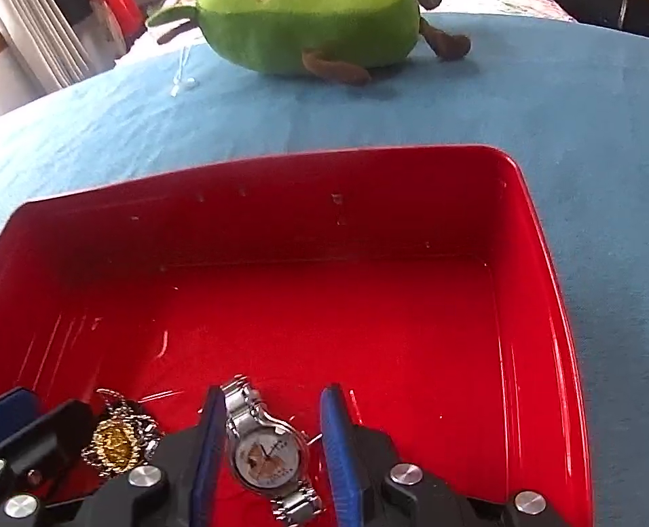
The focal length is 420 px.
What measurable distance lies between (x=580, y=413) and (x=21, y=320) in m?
0.25

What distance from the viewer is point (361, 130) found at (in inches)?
10.67

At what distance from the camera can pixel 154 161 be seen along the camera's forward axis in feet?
0.96

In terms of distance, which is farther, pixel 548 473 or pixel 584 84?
pixel 584 84

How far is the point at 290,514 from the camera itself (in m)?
0.13

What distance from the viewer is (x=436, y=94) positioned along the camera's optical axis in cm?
28.6

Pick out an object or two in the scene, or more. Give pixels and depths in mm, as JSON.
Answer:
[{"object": "silver watch", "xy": [269, 456], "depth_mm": 142}]

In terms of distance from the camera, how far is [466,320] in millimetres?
182

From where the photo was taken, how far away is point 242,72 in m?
0.36

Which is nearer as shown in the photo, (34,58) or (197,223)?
(197,223)

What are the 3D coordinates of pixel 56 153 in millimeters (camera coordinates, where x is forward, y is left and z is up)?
(353, 269, 119)

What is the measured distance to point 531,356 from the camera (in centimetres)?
13.3

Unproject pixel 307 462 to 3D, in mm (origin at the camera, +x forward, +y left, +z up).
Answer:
(146, 5, -75)

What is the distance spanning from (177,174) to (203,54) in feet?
1.02

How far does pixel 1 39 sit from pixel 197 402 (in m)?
1.94

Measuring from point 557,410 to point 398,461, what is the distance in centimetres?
5.5

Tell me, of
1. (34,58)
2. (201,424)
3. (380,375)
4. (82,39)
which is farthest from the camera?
(82,39)

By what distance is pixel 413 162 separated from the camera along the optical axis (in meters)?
0.16
